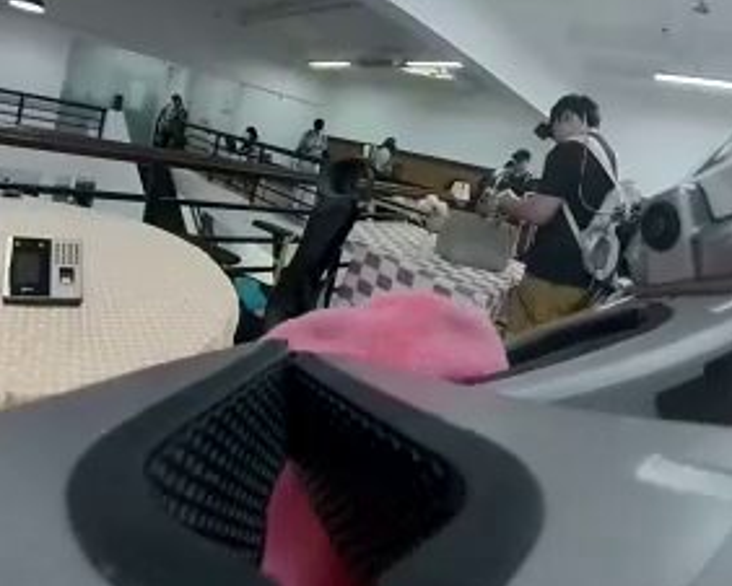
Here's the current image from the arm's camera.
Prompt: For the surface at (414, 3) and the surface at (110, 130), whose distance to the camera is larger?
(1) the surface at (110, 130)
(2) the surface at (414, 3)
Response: 1

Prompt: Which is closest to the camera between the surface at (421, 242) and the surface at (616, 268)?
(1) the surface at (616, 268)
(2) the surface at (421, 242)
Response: 1

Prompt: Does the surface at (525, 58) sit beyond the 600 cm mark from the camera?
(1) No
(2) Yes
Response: 1

